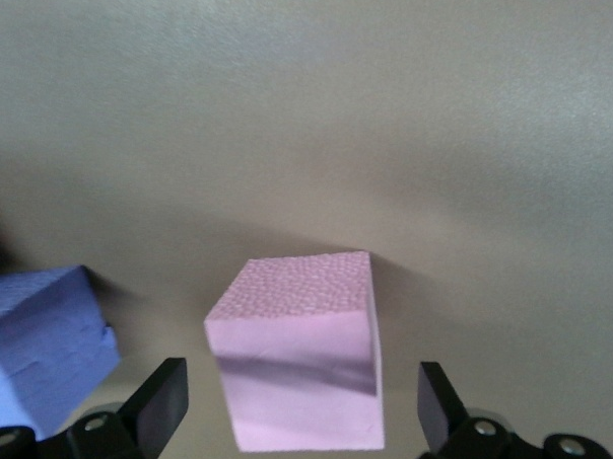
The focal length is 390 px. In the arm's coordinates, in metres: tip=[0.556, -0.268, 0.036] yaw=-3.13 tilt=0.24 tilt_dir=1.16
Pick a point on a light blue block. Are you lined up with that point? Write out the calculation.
Light blue block: at (51, 340)
Going straight down, the gripper lands at: (303, 381)
Error right in the image ≈ -0.124 m
Error up in the image ≈ 0.006 m
Image right, in the arm's axes = (cos(yaw), sin(yaw)) = (cos(-3.13), sin(-3.13)) = (-1.000, -0.012)
Image up, in the arm's axes = (-sin(yaw), cos(yaw)) = (0.012, -1.000)
Move = error right · image right + error up · image up = -0.124 · (-1.000, -0.012) + 0.006 · (0.012, -1.000) = (0.124, -0.005) m
New position = tip + move = (0.556, -0.268) + (0.124, -0.005) = (0.680, -0.273) m
Length of the move = √(0.124² + (-0.005)²) = 0.124 m
Lined up (within 0.02 m)? 0.124 ≥ 0.02, so no
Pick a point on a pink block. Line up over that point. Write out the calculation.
Pink block: at (299, 352)
Going straight down, the gripper lands at: (303, 381)
Error right in the image ≈ 0.002 m
Error up in the image ≈ 0.026 m
Image right, in the arm's axes = (cos(yaw), sin(yaw)) = (cos(-3.13), sin(-3.13)) = (-1.000, -0.012)
Image up, in the arm's axes = (-sin(yaw), cos(yaw)) = (0.012, -1.000)
Move = error right · image right + error up · image up = 0.002 · (-1.000, -0.012) + 0.026 · (0.012, -1.000) = (-0.002, -0.026) m
New position = tip + move = (0.556, -0.268) + (-0.002, -0.026) = (0.554, -0.294) m
Length of the move = √((-0.002)² + (-0.026)²) = 0.026 m
Lined up already (within 0.02 m)? 0.026 ≥ 0.02, so no
